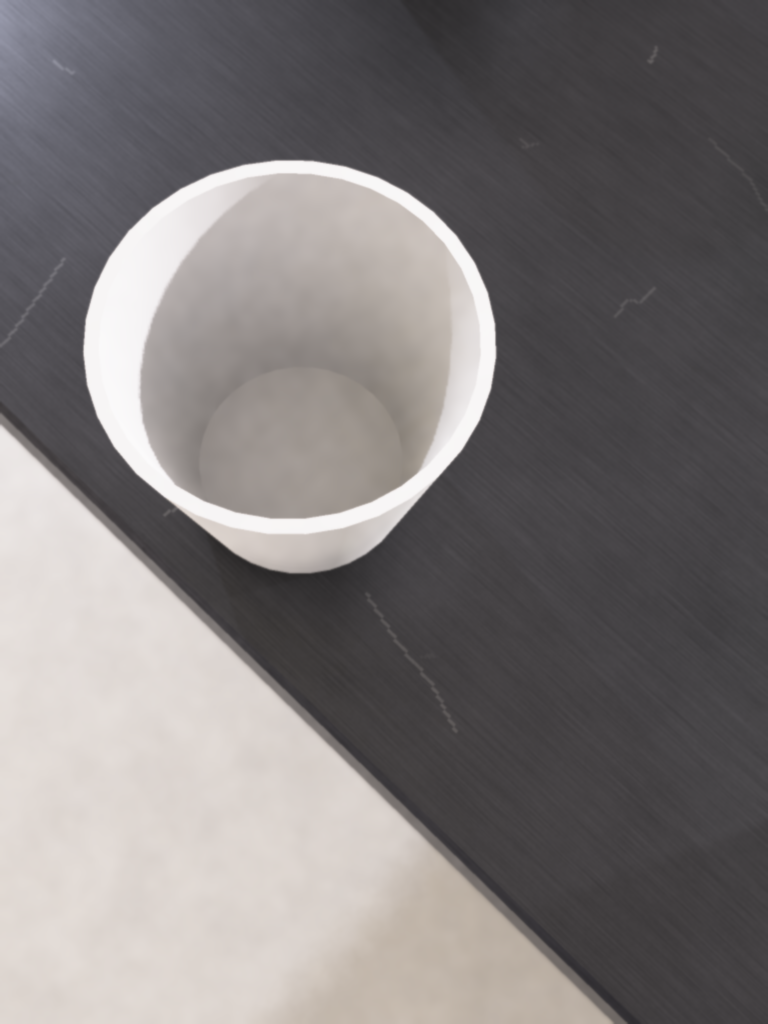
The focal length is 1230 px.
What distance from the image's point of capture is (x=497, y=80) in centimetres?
36.2

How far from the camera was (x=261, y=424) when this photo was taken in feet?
1.055

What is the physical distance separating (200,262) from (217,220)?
0.012 meters

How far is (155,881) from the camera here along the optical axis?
1094 millimetres

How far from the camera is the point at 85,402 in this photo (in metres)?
0.326

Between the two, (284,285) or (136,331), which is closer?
(136,331)

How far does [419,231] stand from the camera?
0.264 m

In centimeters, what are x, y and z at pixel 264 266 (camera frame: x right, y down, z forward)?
(-2.8, -5.8, 28.9)

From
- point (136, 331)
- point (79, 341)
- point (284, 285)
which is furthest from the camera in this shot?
point (79, 341)

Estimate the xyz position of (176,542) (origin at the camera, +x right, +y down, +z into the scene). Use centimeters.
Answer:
(-5.3, 0.8, 31.5)

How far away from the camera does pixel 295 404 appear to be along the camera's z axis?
324mm

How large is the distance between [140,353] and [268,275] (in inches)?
1.53

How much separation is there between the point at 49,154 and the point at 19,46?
0.125 ft

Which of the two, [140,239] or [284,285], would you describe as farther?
[284,285]

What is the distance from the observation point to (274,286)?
296 millimetres

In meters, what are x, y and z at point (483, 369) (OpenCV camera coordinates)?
(0.020, -0.029, 0.251)

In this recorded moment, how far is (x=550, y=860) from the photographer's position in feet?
0.966

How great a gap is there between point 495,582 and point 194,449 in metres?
0.084

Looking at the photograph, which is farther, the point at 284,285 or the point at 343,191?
the point at 284,285

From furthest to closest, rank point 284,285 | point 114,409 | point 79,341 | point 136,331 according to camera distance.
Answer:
point 79,341, point 284,285, point 136,331, point 114,409

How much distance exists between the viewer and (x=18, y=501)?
119.7 cm

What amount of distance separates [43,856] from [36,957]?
0.085 metres

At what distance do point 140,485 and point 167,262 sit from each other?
0.234 feet
